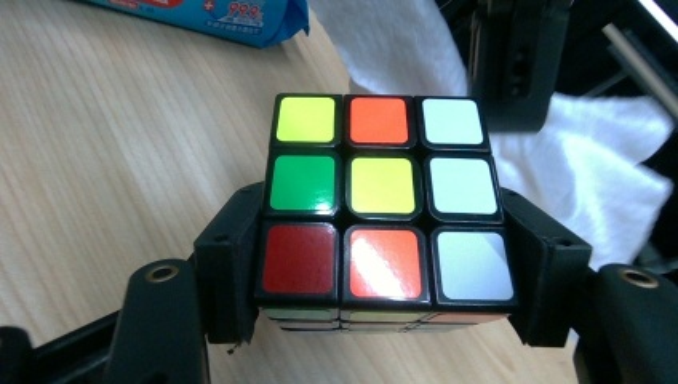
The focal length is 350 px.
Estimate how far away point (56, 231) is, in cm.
12.5
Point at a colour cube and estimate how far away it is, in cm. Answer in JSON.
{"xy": [384, 260], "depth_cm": 6.6}
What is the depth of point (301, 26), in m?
0.242
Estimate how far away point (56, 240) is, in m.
0.123
